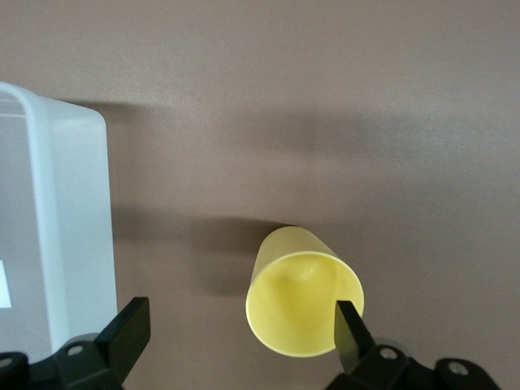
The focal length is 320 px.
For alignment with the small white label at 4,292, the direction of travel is left.
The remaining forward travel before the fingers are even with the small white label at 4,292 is 10.9 cm.
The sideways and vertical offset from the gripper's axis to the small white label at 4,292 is 21.8 cm to the left and 3.0 cm down.
